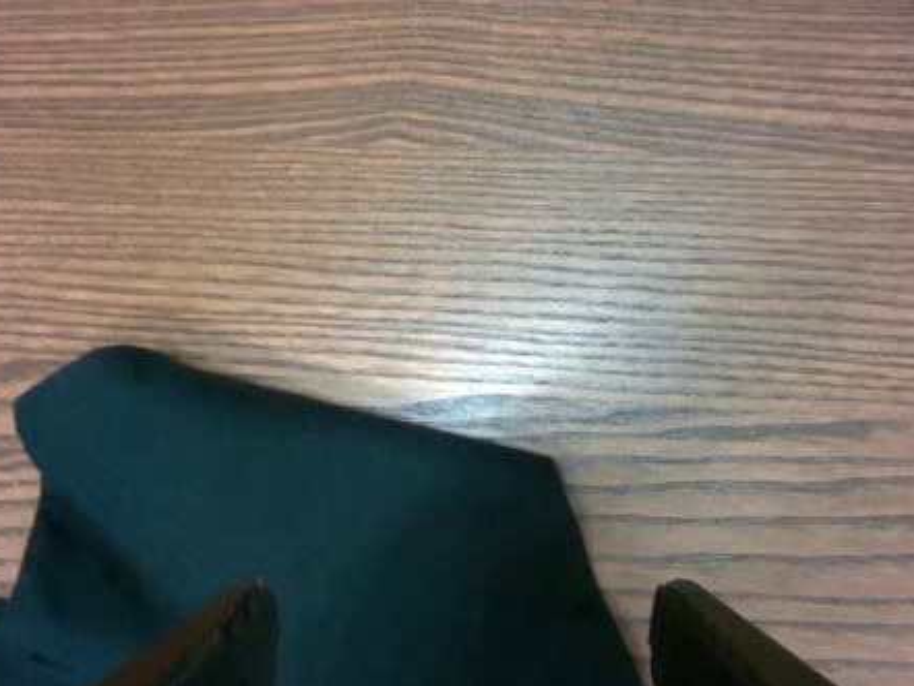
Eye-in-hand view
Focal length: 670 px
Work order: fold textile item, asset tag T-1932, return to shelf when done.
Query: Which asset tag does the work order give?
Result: T-1932
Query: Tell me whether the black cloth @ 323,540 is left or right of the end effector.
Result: left
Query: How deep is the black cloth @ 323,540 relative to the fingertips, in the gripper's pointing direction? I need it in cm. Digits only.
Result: 9.2
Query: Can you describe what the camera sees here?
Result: A piece of dark fabric lies on a wood-grain surface, filling much of the lower left of the view. Two dark gripper fingertips show at the bottom edge, and a light reflects off the bare surface near the middle.
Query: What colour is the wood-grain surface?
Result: The wood-grain surface is brown.
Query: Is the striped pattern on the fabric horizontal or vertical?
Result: Neither, the fabric is plain.
